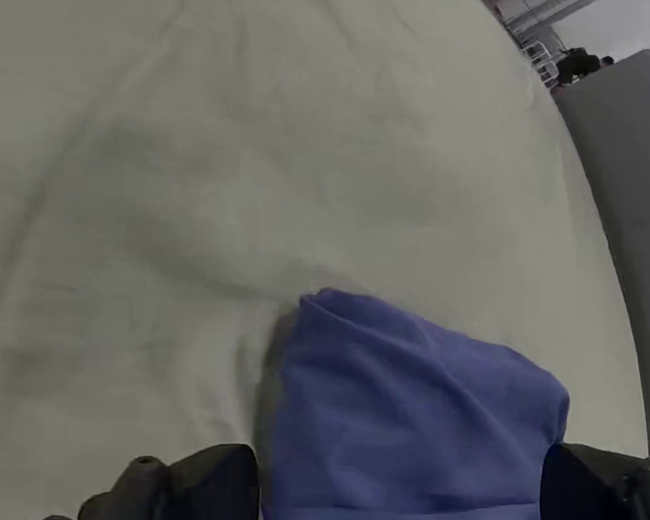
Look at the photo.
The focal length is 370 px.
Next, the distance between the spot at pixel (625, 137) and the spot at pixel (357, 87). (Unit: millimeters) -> 1214 mm
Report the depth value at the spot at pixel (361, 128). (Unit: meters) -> 0.223 m
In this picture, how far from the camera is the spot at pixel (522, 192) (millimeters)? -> 397 mm
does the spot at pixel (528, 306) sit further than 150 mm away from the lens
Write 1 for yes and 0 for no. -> 1
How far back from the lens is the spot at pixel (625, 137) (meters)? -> 0.906 m
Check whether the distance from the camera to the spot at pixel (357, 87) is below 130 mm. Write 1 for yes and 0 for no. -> 0
